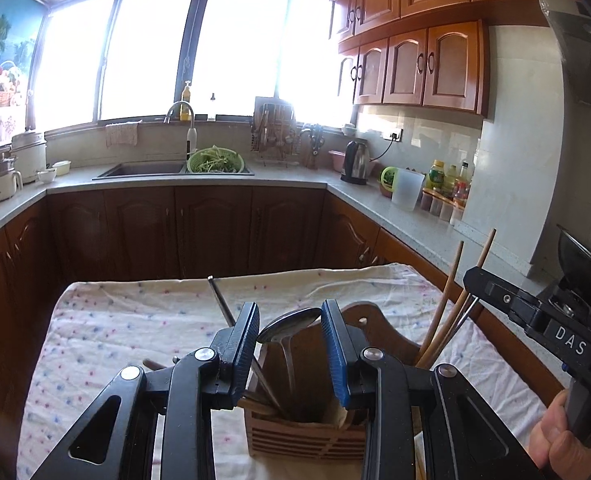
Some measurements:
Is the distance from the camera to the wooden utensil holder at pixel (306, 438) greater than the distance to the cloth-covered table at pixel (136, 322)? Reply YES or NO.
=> NO
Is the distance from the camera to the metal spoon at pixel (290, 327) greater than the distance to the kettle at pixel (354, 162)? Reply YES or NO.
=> NO
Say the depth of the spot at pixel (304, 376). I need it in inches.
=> 7.6 inches
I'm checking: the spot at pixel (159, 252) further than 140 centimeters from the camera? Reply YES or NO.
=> NO
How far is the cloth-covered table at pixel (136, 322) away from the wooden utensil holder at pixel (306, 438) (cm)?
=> 31.6 centimeters
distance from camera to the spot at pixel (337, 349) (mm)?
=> 83 millimeters
